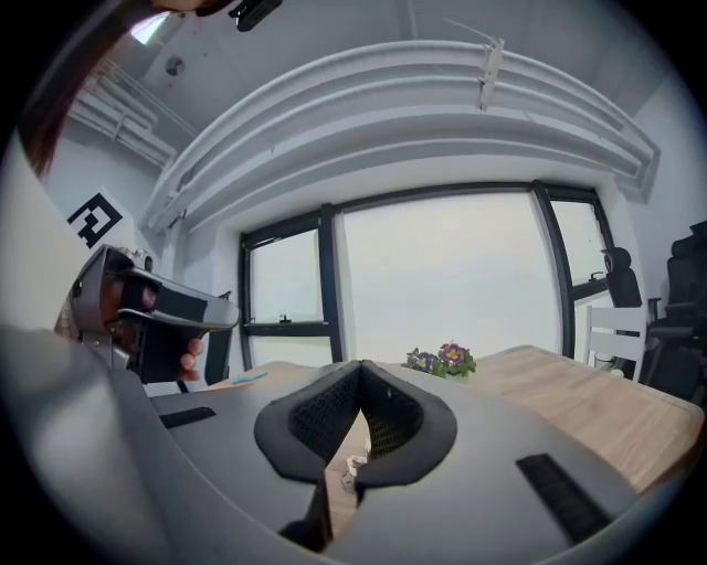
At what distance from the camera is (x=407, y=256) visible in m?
1.094

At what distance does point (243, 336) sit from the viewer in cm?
126.1

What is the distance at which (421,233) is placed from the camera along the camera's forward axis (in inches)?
42.58

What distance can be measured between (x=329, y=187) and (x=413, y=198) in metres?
0.591

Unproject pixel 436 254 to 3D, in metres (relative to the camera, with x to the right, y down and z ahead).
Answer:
(0.521, -0.176, 1.042)

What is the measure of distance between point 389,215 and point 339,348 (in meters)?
0.984

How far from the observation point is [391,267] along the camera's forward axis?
1.115 meters

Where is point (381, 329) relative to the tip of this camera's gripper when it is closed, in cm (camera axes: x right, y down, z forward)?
(16.3, 27.8, 99.0)

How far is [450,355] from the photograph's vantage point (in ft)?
1.368

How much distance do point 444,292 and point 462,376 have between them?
27.82 inches

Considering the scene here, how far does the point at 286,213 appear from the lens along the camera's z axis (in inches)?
48.28

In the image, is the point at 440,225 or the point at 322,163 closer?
the point at 322,163

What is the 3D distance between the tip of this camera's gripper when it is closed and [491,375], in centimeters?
62.7

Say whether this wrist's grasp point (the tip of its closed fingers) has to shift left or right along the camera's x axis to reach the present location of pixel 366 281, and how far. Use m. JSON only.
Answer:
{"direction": "right", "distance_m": 0.060}

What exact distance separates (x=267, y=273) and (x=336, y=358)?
90.3 centimetres

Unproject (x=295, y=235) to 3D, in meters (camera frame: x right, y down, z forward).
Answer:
(-0.509, -0.365, 1.271)

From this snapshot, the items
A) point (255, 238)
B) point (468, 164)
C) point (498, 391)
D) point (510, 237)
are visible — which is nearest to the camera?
point (498, 391)

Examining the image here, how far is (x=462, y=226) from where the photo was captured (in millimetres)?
1009

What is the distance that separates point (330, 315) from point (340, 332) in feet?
0.442

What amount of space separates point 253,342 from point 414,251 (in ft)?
5.037

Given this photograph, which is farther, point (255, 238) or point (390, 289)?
point (255, 238)

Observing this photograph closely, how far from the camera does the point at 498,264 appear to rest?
921 millimetres

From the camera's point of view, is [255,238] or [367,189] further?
[255,238]

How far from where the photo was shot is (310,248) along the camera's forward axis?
1231mm

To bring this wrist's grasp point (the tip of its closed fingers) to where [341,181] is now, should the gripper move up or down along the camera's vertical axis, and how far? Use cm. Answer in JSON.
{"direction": "up", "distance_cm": 66.8}

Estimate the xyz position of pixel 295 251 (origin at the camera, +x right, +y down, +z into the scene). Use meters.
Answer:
(-0.501, -0.236, 1.265)

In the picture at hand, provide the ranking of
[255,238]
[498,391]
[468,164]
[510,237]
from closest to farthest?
[498,391] → [468,164] → [510,237] → [255,238]
